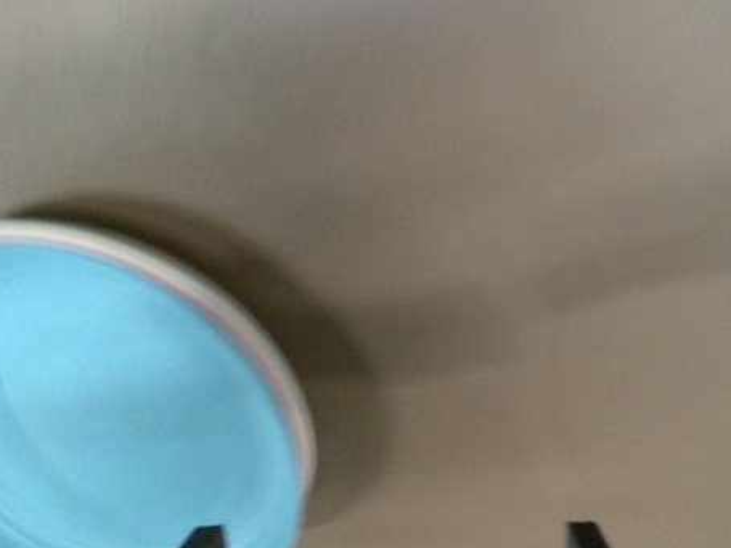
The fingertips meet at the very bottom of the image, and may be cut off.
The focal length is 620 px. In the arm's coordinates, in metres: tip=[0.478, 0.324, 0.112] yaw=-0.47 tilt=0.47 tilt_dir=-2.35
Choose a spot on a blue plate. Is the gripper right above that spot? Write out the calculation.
Blue plate: pixel (110, 412)
Going straight down, the gripper lands at: (451, 312)
Offset right in the image ≈ -0.150 m
Offset up in the image ≈ -0.048 m
Image right, in the arm's axes = (cos(yaw), sin(yaw)) = (cos(-0.47), sin(-0.47)) = (0.892, -0.453)
Image up, in the arm's axes = (-sin(yaw), cos(yaw)) = (0.453, 0.892)
Move = offset right · image right + offset up · image up = -0.150 · (0.892, -0.453) + (-0.048) · (0.453, 0.892) = (-0.156, 0.025) m
Goal = tip + move = (0.478, 0.324) + (-0.156, 0.025) = (0.322, 0.349) m
Length of the move = √((-0.156)² + 0.025²) = 0.158 m
Lined up (within 0.02 m)? 0.158 ≥ 0.02, so no
